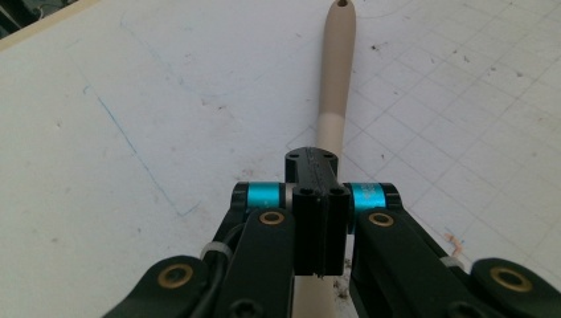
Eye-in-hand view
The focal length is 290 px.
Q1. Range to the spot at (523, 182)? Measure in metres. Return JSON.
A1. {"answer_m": 0.141}

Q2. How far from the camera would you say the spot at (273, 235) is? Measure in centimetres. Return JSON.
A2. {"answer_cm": 6.4}

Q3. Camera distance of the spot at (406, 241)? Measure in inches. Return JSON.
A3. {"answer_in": 2.5}

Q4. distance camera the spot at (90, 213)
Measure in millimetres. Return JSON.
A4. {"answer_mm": 162}

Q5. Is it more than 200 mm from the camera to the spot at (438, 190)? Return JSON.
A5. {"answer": false}

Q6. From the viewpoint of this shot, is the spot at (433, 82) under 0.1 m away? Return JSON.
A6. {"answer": false}

